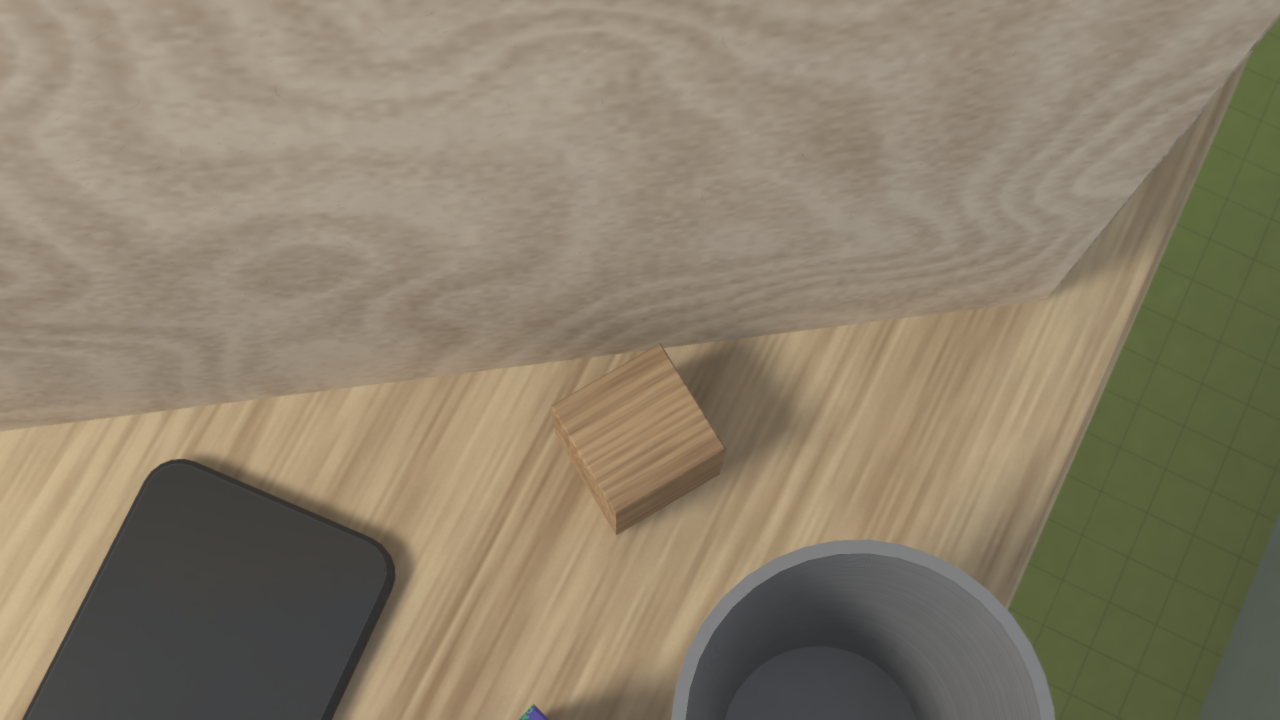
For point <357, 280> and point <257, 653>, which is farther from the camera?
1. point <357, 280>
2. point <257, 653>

2. point <257, 653>

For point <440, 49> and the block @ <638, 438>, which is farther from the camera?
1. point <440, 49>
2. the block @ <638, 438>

2. the block @ <638, 438>

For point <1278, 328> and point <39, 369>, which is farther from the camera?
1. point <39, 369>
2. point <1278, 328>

2. point <1278, 328>

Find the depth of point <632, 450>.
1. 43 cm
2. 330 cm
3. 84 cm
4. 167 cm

1. 43 cm

